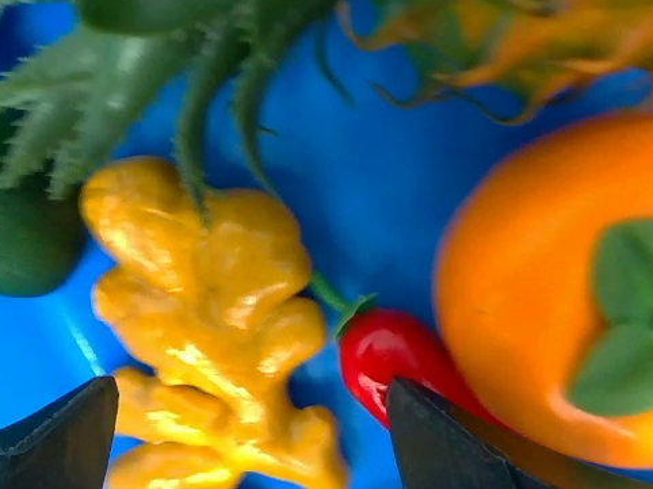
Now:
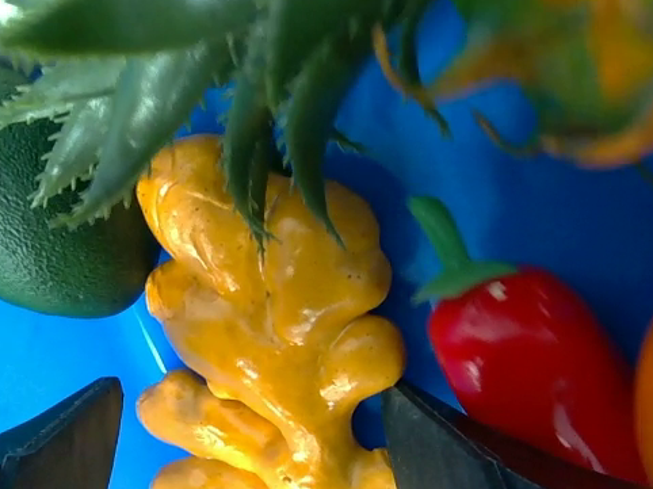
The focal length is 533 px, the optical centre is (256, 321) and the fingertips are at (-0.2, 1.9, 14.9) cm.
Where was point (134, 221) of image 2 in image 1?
[73, 212]
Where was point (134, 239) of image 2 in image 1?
[70, 224]
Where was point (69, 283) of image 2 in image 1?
[9, 260]
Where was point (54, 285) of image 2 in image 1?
out of view
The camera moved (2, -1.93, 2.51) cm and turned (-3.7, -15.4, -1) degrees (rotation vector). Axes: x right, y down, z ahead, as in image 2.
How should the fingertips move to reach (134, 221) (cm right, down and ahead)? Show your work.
In image 1: (73, 212)
Lens distortion: small
Without the rotation = (73, 212) rotated by (3.7, 15.4, 1) degrees = (224, 180)
Shift in x = 224 - 134 = 90 px
Pixels from centre = 224 - 256 = -32 px
Depth = (focal length · move right - pixels from centre · move ahead) / shift = (533 · 2 - (-32) · 2.51) / 90 = (1066 - (-80.32)) / 90 = 1146.32 / 90 = 12.7 cm
Right of the camera = (x - centre x) · depth / focal length = (134 - 256) · 12.7 / 533 = -2.9 cm
Down from the camera = (y - centre y) · depth / focal length = (221 - 321) · 12.7 / 533 = -2.4 cm
Offset = (right, down, depth) - fingertips = (-2.9, -2.4, 12.7) - (-0.2, 1.9, 14.9) = (-2.7, -4.3, -2.2) cm
If I closed now, would that point be between the fingertips? no
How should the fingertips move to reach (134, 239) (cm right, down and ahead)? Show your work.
In image 1: (70, 224)
Lens distortion: small
Without the rotation = (70, 224) rotated by (3.7, 15.4, 1) degrees = (221, 192)
Shift in x = 221 - 134 = 87 px
Pixels from centre = 221 - 256 = -35 px
Depth = (focal length · move right - pixels from centre · move ahead) / shift = (533 · 2 - (-35) · 2.51) / 87 = (1066 - (-87.85)) / 87 = 1153.85 / 87 = 13.3 cm
Right of the camera = (x - centre x) · depth / focal length = (134 - 256) · 13.3 / 533 = -3.0 cm
Down from the camera = (y - centre y) · depth / focal length = (239 - 321) · 13.3 / 533 = -2.0 cm
Offset = (right, down, depth) - fingertips = (-3.0, -2.0, 13.3) - (-0.2, 1.9, 14.9) = (-2.8, -3.9, -1.6) cm
If I closed now, would that point be between the fingertips? no
